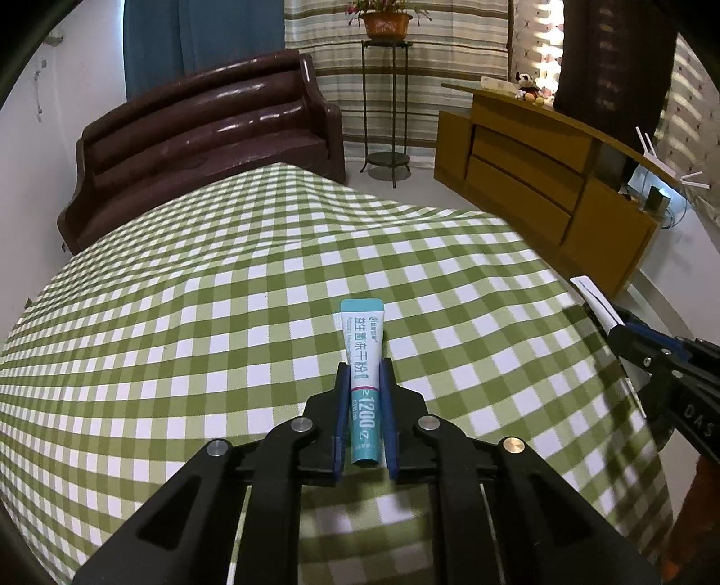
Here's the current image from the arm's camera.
The green-and-white checked cloth at pixel (224,293) or the dark brown sofa at pixel (202,149), which one's closer? -> the green-and-white checked cloth
Would you say the wooden cabinet at pixel (540,179) is behind the teal-and-white sachet at pixel (362,341), depth-wise, from the camera's view? -> yes
Need the closer of the surface at (559,449) and the surface at (290,121) to the camera. -> the surface at (559,449)
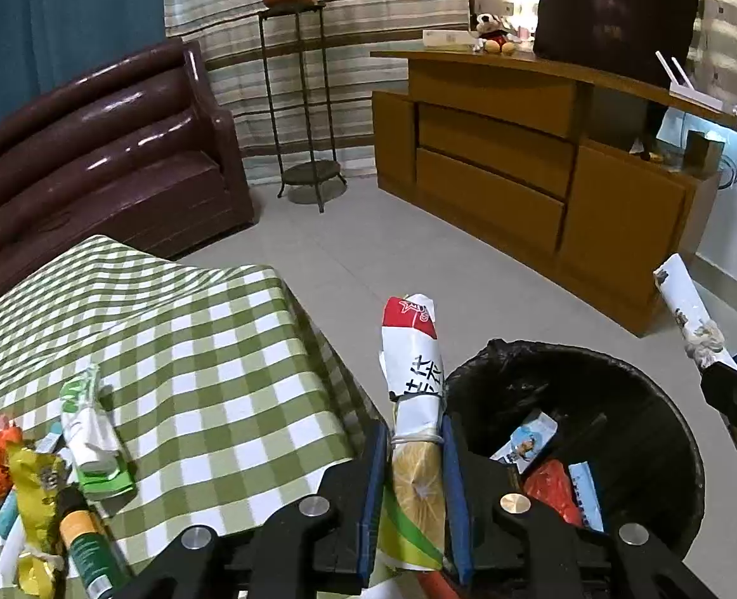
The bin at pixel (649,391) or the soft toy at pixel (493,32), which one's closer? -> the bin
Would you say the surface at (550,257) is behind the yellow wrapper at pixel (415,416), depth-wise, from the camera's view? -> yes
Need the closer of the surface at (577,263) and the surface at (236,233) to the camera. -> the surface at (577,263)
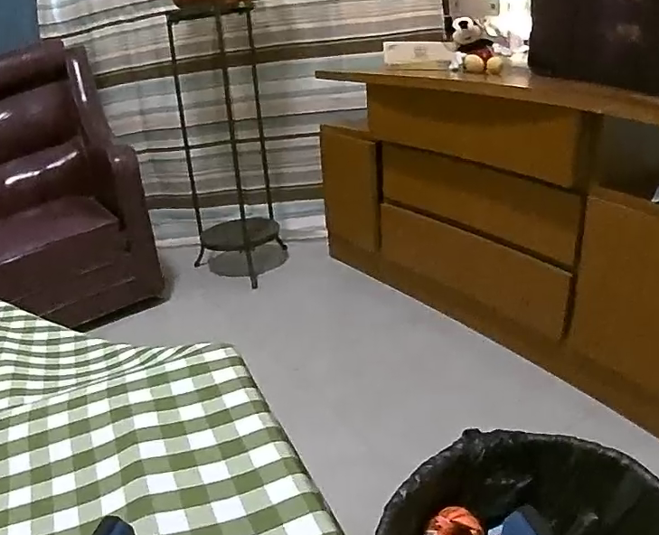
The trash bin at pixel (654,495) or the surface at (275,277), which one's closer? -> the trash bin at pixel (654,495)
Would you say the surface at (603,408) is behind the surface at (460,63), depth-wise, from the camera's view? -> no
Need the closer of the surface at (192,23) and the surface at (188,239) to the camera. -> the surface at (192,23)
